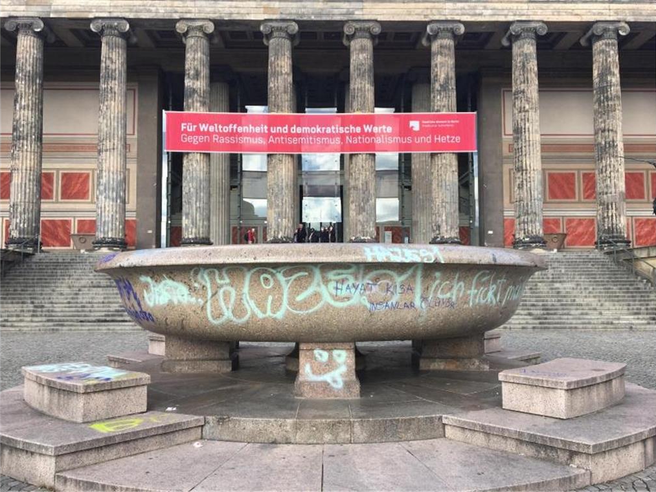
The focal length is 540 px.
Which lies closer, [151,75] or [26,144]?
[26,144]

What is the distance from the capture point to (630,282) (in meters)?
18.8

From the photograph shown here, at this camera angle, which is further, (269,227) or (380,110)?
(380,110)

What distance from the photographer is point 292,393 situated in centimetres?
465

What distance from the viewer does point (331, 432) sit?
3.79 metres

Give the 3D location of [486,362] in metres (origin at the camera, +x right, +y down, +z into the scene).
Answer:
(1.72, 1.27, 5.87)

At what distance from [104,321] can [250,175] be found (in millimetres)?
16444

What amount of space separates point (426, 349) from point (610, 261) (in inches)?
715

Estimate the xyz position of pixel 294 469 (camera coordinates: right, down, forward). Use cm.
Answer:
(-20, 135, 326)

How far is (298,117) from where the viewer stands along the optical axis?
22.6 metres

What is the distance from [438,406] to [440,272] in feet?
3.43

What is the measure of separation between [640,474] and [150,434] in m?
3.24

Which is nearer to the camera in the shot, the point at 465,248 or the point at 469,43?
the point at 465,248

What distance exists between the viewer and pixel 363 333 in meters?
4.24

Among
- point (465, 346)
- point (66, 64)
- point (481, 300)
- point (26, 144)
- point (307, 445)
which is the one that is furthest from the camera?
point (66, 64)

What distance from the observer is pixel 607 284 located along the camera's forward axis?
18.6 meters

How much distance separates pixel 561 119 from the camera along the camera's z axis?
93.8 feet

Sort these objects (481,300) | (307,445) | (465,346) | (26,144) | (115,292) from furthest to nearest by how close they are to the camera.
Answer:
1. (26,144)
2. (115,292)
3. (465,346)
4. (481,300)
5. (307,445)

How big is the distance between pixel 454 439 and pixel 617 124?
2354 cm

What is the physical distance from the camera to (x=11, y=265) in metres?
19.9

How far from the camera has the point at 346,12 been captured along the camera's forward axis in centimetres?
2337

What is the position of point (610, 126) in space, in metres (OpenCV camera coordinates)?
(12.25, -5.17, 23.32)

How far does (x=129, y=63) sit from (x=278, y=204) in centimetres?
1203
